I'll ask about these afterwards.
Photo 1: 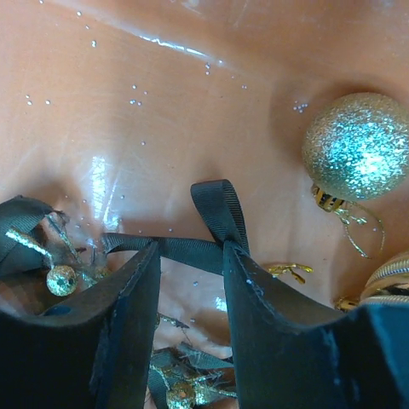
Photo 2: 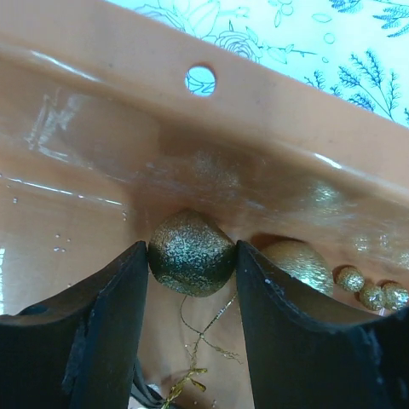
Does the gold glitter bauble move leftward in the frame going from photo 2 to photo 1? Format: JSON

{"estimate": "no"}

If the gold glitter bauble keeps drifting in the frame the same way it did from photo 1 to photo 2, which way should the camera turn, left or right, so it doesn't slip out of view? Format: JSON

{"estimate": "left"}

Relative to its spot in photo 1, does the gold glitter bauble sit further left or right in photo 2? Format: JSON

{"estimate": "left"}

